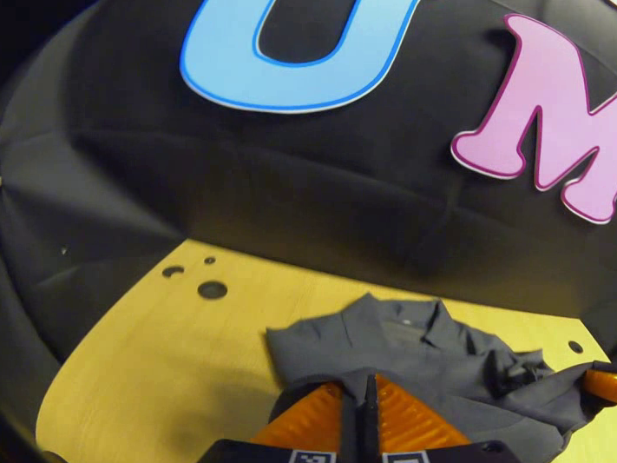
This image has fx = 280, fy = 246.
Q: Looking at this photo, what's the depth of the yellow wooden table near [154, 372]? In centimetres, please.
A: 27.8 centimetres
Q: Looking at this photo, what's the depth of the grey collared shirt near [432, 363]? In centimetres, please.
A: 35.0 centimetres
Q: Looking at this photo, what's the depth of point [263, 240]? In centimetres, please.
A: 51.3 centimetres
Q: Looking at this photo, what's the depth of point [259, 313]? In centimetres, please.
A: 42.5 centimetres
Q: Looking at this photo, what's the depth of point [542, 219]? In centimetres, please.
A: 32.3 centimetres
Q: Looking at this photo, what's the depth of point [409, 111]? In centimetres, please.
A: 29.5 centimetres
